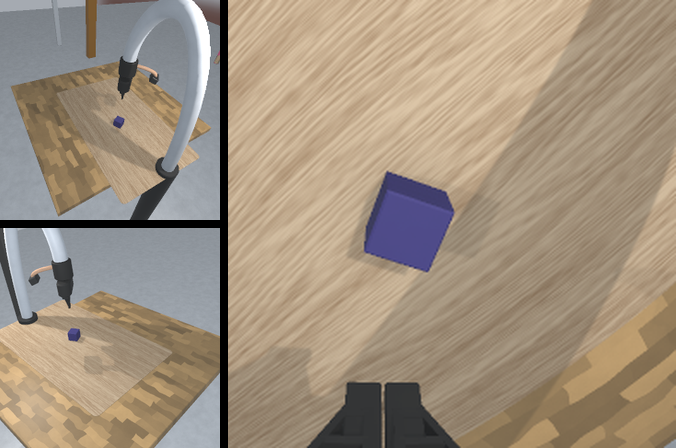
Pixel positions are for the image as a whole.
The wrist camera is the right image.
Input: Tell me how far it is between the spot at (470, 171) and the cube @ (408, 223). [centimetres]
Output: The distance is about 5.7 centimetres.
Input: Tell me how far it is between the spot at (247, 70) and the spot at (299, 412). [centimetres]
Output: The distance is about 26.1 centimetres.
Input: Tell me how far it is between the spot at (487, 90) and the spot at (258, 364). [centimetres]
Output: The distance is about 25.1 centimetres.
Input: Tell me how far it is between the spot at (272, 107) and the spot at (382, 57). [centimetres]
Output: The distance is about 7.0 centimetres.
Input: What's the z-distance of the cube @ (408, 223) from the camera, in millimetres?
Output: Somewhere near 245 millimetres.
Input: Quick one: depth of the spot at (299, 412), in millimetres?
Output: Roughly 336 millimetres.
